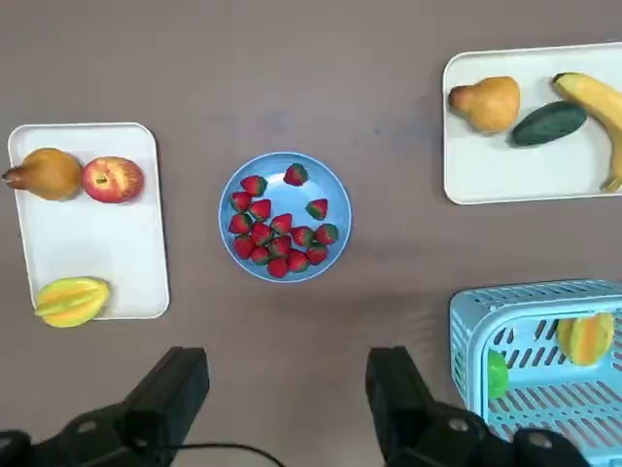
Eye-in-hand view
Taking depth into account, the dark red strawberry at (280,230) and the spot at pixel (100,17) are 40.0 cm apart.
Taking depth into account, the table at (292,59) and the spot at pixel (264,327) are 41.6 cm apart.
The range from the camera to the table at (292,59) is 54.7 cm.
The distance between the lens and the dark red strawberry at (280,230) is 55.7 cm.
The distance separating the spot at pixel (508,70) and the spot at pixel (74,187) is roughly 66.4 cm.
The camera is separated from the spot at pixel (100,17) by 53.6 cm.
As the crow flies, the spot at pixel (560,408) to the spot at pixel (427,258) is 29.7 cm.
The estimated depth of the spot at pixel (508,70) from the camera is 54.8 cm.
